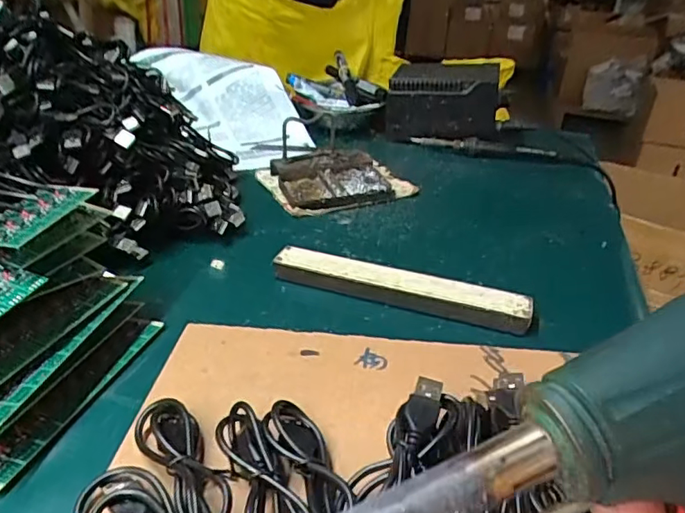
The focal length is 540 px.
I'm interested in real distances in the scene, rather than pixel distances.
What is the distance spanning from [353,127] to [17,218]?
1.621ft

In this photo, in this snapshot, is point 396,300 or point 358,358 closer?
point 358,358

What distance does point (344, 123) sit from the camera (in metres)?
0.739

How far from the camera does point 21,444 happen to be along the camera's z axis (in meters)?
0.289

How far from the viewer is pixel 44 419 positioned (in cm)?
30.5

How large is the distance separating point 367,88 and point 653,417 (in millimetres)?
721

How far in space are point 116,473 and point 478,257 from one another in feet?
1.157

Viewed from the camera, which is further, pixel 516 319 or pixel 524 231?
pixel 524 231

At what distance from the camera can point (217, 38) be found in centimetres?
118.9

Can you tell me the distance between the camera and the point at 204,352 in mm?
311

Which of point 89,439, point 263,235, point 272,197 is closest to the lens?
point 89,439

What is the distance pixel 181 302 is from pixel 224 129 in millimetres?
389

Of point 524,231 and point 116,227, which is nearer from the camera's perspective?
point 116,227

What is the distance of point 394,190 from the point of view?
23.33 inches

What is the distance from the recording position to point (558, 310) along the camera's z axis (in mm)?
419

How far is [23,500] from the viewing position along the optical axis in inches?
10.22

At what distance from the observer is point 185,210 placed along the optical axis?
1.578 feet

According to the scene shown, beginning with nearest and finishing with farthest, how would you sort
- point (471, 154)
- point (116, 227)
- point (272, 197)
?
point (116, 227) → point (272, 197) → point (471, 154)

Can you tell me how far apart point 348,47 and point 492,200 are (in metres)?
0.995

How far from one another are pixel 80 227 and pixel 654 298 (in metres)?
1.152

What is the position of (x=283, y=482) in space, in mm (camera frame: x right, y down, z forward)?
(-24, 93, 223)

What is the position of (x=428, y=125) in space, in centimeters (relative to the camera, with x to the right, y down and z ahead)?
(11.2, -17.3, 71.2)

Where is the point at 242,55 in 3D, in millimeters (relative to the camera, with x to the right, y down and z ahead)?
(-237, -477, 1284)
